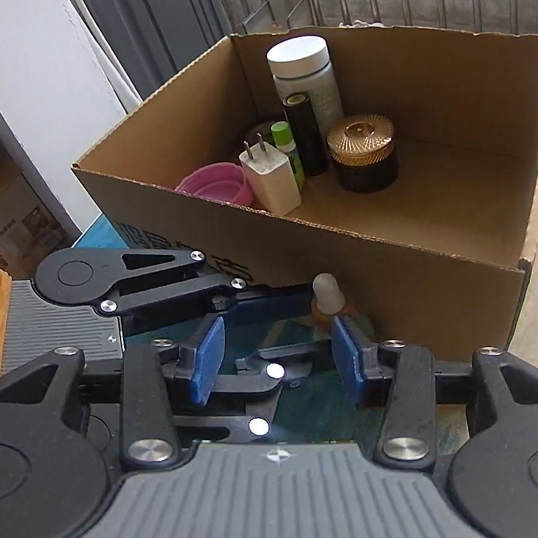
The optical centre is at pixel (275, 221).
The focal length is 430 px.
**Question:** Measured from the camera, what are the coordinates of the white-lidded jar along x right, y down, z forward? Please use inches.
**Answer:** (0.7, -5.1, 13.1)

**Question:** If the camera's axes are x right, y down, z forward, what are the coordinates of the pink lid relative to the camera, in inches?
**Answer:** (-2.0, -1.5, 15.5)

